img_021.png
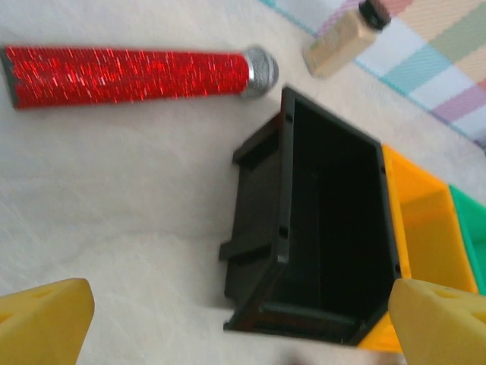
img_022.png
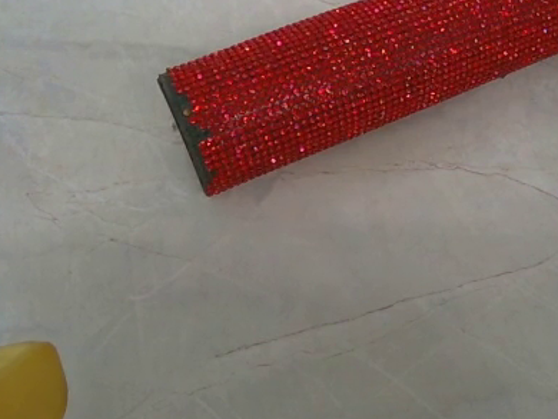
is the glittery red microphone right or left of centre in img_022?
Right.
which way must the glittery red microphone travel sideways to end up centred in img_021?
Right.
